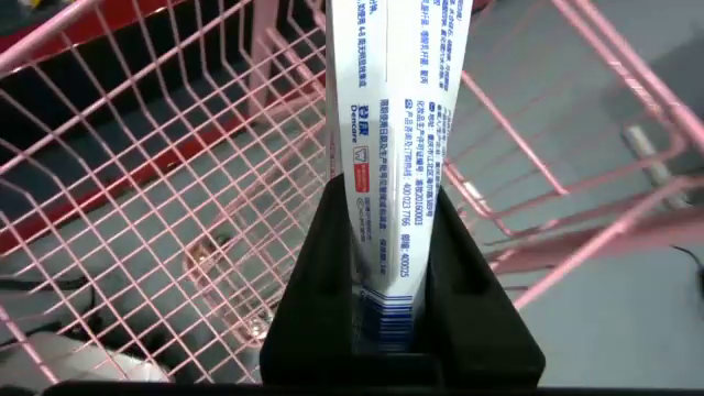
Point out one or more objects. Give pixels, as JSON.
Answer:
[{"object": "box", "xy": [397, 143]}]

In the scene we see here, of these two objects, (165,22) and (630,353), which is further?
(630,353)

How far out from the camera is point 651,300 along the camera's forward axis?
1040 millimetres

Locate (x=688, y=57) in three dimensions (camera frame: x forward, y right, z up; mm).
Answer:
(1220, 1186, 493)

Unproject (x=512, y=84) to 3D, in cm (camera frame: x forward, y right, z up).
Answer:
(112.5, 53.0, 36.7)

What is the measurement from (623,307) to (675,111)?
105.4 cm

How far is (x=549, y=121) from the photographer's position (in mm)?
1115

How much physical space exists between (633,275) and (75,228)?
1.523 metres

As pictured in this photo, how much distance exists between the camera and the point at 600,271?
1033 mm

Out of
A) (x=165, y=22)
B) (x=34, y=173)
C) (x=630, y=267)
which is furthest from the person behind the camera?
(x=630, y=267)

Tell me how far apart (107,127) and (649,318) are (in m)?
1.544

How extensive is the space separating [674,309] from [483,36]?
3.266 ft

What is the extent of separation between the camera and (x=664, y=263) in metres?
1.062

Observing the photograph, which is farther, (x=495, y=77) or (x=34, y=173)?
(x=495, y=77)

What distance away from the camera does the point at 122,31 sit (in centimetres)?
53.3

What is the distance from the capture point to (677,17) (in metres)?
1.245

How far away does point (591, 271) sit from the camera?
3.379ft

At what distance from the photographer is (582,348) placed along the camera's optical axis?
99.3cm
